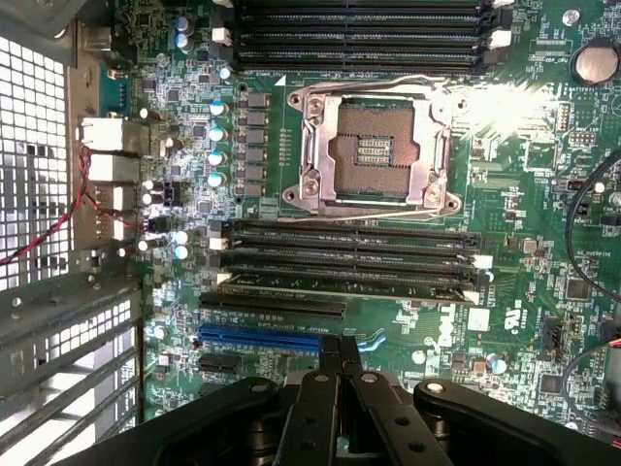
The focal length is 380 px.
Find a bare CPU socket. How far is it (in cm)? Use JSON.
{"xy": [373, 147], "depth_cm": 21.7}
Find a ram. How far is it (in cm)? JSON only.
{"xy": [348, 282], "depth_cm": 22.7}
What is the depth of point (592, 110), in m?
0.20
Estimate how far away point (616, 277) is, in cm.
21.2
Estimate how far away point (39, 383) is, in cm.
16.7
